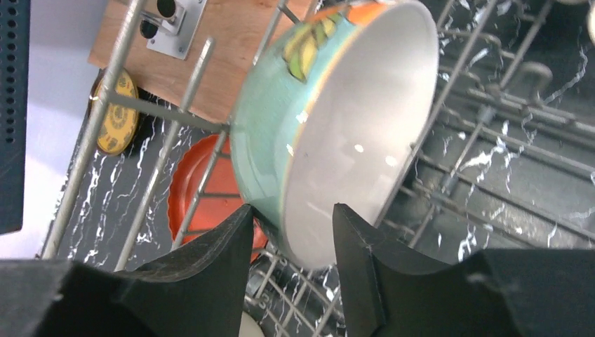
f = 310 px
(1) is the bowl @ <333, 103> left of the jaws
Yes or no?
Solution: no
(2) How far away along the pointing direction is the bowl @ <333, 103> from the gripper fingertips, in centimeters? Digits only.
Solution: 8.5
